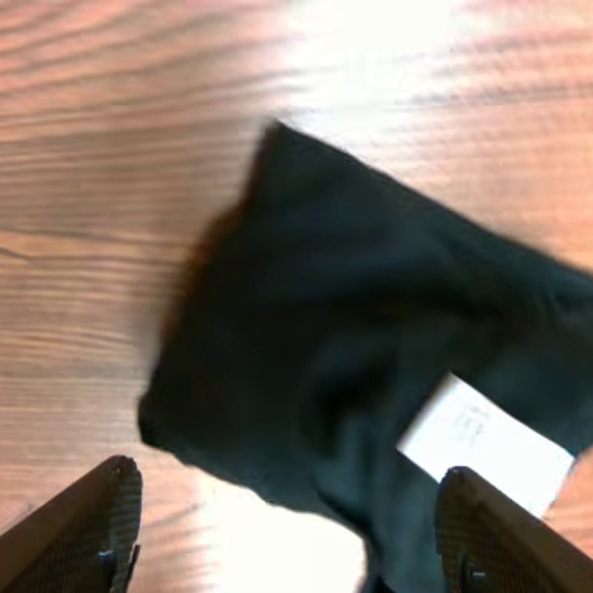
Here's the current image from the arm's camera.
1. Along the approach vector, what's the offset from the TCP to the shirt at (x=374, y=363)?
14.7 cm.
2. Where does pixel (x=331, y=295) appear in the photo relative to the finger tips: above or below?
Above.
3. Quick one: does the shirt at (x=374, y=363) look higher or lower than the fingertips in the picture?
Higher.
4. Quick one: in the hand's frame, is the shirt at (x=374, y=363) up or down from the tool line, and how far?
Down by 6.9 cm.
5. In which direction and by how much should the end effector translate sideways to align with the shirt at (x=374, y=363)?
Right by 4.0 cm.
